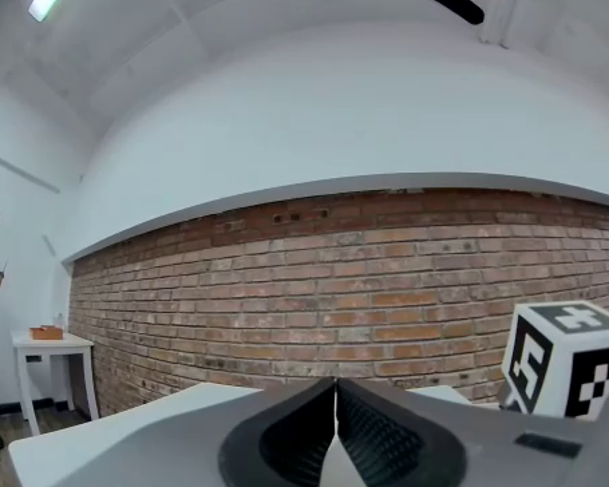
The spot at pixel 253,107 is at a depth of 37.1 in.
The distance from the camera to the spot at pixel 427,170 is 23.6 in.
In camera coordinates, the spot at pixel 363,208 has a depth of 29.9 in.
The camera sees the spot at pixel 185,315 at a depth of 32.9 in.
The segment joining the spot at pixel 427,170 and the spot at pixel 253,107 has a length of 33.8 in.
